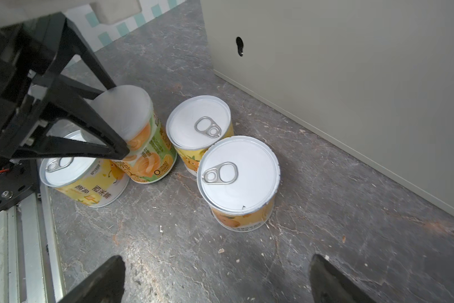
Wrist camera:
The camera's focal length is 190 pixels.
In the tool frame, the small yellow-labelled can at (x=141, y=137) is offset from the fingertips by 7.3 cm to the left, 2.2 cm up and 11.9 cm forward.
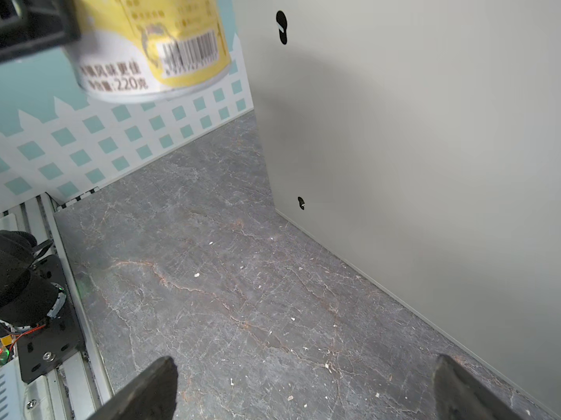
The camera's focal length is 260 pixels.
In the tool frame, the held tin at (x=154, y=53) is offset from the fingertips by 5.9 cm to the left, 9.7 cm up and 6.5 cm forward.
